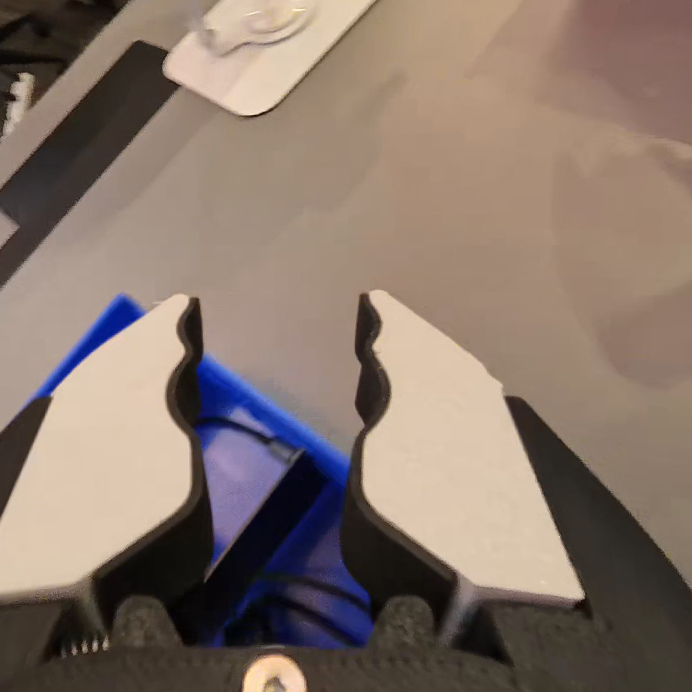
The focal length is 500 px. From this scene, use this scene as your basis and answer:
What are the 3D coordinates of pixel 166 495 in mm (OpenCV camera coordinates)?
(-26, 22, 70)

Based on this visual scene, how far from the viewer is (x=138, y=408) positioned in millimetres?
84

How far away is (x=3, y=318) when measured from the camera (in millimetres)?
441

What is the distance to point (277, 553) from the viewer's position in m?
0.31

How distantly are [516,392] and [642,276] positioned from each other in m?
0.10

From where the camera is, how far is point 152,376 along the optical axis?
92 mm

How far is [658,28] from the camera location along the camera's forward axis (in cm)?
40.0

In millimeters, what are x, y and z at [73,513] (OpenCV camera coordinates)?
(-38, 23, 66)

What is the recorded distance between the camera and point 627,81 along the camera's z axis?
0.39 metres

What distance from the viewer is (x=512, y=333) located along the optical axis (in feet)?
1.11

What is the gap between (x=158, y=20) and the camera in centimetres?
55.7

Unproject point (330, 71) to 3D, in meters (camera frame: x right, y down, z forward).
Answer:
(-0.018, -0.251, 0.462)

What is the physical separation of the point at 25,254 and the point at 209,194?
20.5 centimetres

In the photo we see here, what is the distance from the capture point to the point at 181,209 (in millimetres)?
442
